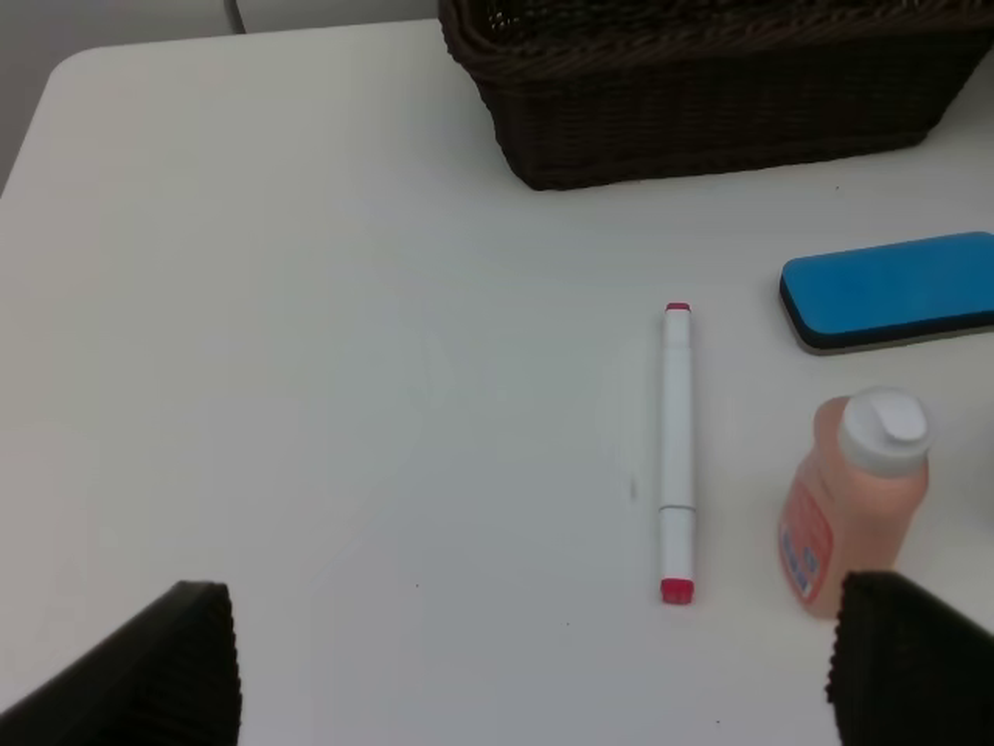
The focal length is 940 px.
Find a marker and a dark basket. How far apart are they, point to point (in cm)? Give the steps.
Marker: at (676, 451), depth ≈ 40.8 cm
Dark basket: at (715, 78), depth ≈ 46.2 cm
Difference in the image plane ≈ 18.0 cm
Depth difference = 46.2 − 40.8 = 5.4 cm
Total distance = √(difference in the image plane² + depth difference²) = √(18.0² + 5.4²) = 18.8 cm
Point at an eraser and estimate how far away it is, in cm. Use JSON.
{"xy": [893, 289], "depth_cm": 45.6}
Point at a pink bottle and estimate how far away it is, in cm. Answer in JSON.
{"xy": [851, 505], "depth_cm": 30.8}
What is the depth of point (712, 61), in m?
0.451
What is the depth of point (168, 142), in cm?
57.9
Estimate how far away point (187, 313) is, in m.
0.490
